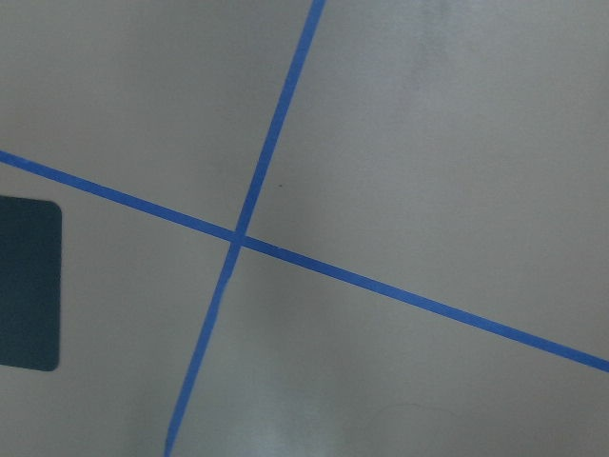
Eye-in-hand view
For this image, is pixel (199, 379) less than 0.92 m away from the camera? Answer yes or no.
yes

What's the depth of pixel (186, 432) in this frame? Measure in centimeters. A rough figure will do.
43

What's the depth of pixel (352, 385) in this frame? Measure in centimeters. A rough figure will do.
41

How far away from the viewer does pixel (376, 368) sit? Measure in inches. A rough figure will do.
16

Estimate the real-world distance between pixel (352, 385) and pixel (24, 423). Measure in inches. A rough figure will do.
13

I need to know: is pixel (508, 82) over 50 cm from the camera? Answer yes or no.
no

